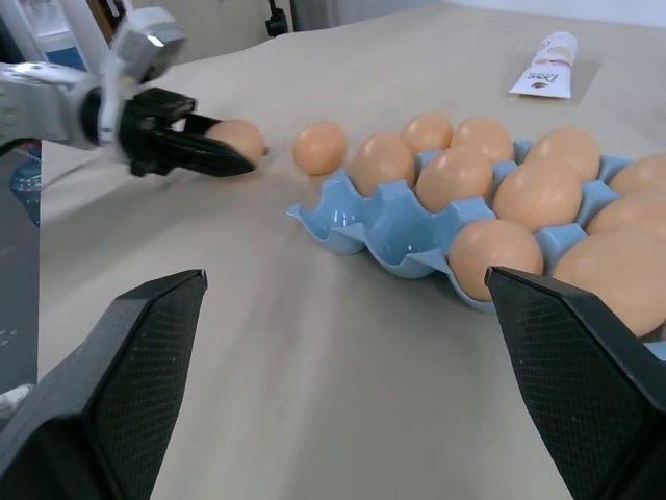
I'd like to know the distance between the point at <263, 361> and the carton at <386, 228>. (in inches) No need to be exact. Just the number.
4
In terms of distance to the camera, which is greater: the carton at <386, 228> or the point at <282, 25>?
point at <282, 25>
The point at <75, 102> — depth in inches? No need to be exact. Just the number.
12
What's the distance from my viewpoint to the point at <245, 306> in inches? No need to be exact. Just the number.
9
Is the point at <263, 361> less than 4 inches away from where the picture was taken? Answer yes or no.
no
Calculate the distance from the point at <245, 306> to the point at <620, 351>. (in inches) No need to be exact. Just the number.
8
